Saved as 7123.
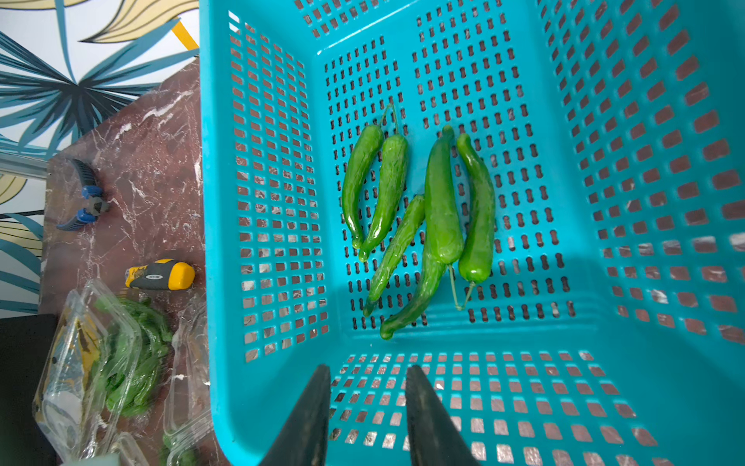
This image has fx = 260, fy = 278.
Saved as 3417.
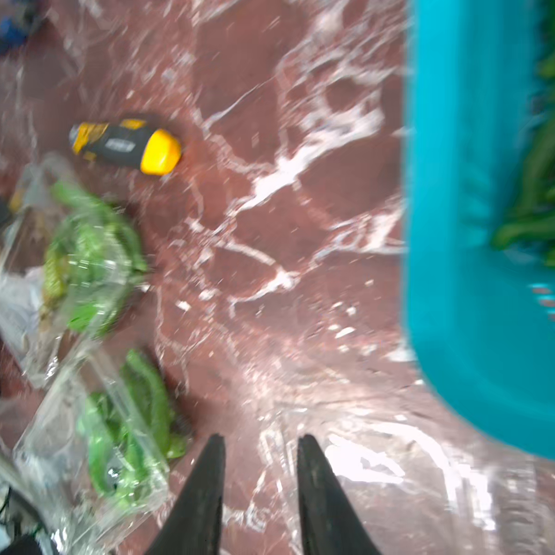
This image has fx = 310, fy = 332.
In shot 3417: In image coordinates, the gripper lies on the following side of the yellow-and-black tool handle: right.
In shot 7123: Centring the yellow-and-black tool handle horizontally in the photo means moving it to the right.
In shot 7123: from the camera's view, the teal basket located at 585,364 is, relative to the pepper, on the right.
